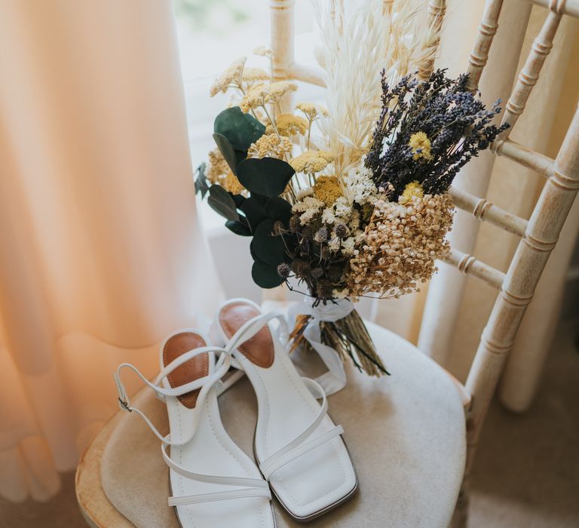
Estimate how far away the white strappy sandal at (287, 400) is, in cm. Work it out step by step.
Edge pixels: (247, 299), (314, 518)
Physical span ≈ 30.8 cm
Span in the image = sqrt((314 - 247)^2 + (518 - 299)^2) = 229 px
Focal length ≈ 560 px
Distance = focal length * physical span / span in the image = 560 * 30.8 / 229 = 75.3 cm
